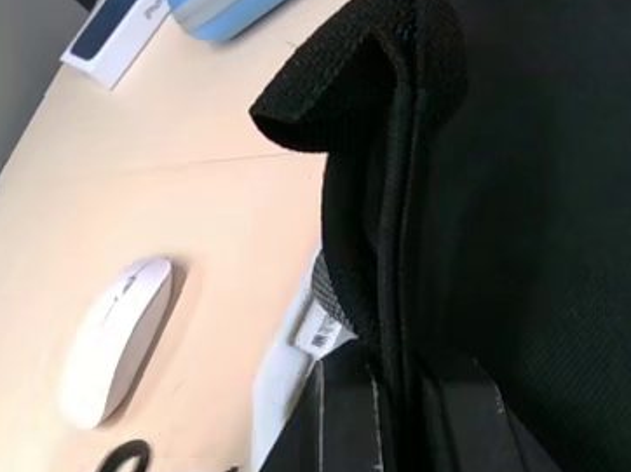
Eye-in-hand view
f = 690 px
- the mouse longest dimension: 10.3cm.
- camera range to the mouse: 37.9cm.
